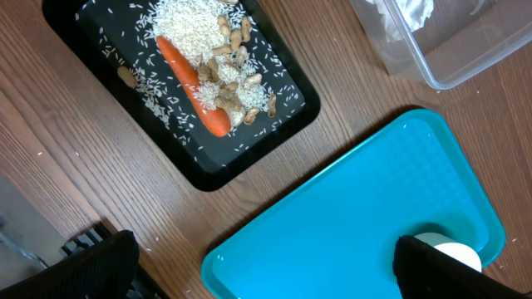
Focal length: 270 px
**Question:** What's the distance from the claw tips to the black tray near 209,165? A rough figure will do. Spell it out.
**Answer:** Eleven inches.

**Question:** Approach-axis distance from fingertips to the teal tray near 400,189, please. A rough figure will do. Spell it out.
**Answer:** Ten inches.

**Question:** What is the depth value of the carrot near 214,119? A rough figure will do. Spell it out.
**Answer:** Thirteen inches.

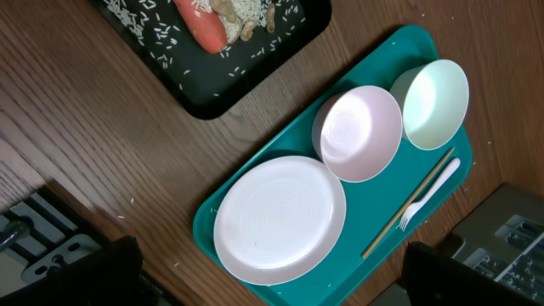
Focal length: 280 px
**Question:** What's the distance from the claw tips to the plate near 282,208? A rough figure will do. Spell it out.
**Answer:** Eleven inches.

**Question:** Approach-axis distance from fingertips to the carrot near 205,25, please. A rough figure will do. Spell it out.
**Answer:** Eight inches.

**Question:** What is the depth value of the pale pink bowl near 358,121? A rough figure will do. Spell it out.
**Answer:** Fifteen inches.

